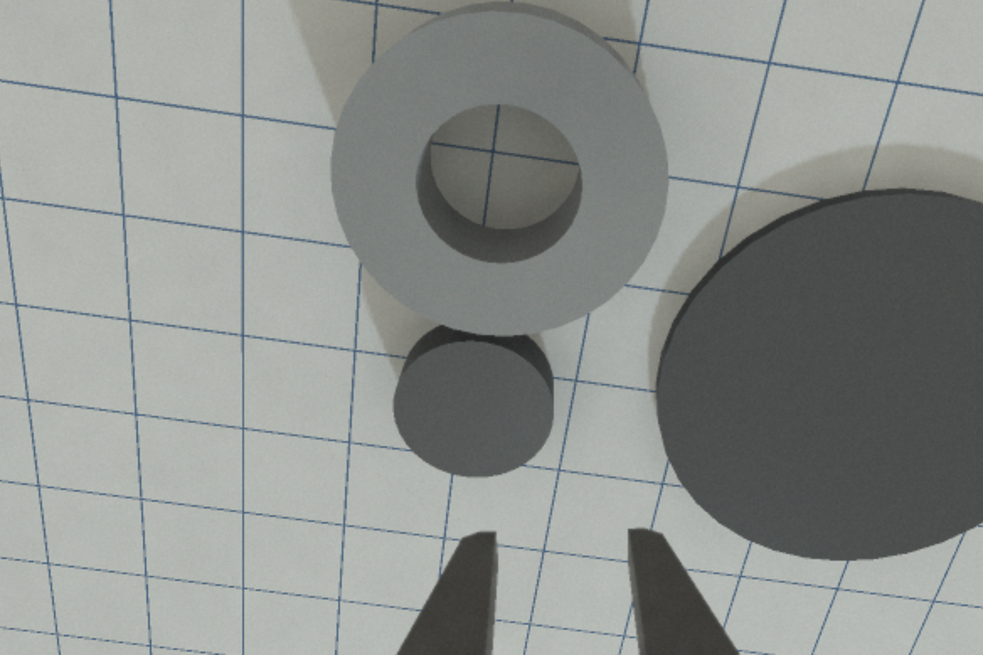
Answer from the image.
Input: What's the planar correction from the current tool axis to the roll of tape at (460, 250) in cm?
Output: left: 1.9 and up: 0.3
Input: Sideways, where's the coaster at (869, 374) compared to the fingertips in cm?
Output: right: 7.3
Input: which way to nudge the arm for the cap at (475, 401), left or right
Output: left
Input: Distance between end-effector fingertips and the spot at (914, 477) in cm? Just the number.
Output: 14.0
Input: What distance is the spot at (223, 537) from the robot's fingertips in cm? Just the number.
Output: 15.7
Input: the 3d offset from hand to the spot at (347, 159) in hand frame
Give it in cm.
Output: left: 3.9, up: 2.2 and forward: 7.6
